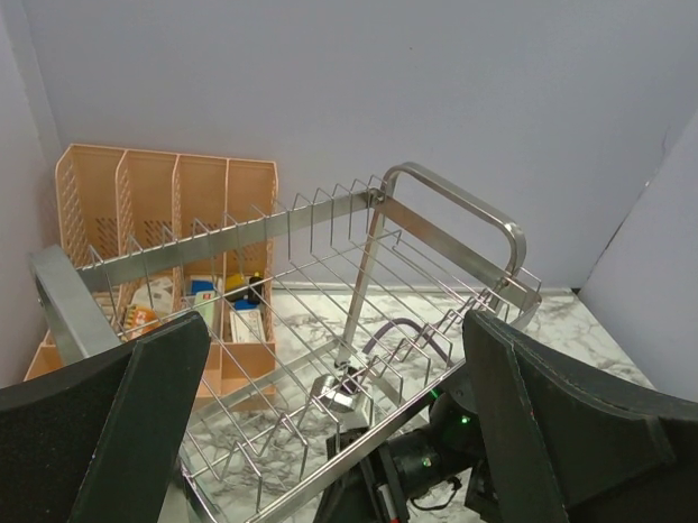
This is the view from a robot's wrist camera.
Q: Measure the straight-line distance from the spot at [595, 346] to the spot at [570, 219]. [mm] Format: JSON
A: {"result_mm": 294}
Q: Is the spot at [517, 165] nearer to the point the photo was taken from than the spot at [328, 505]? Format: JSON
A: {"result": false}
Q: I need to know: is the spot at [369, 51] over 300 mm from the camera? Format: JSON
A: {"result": true}
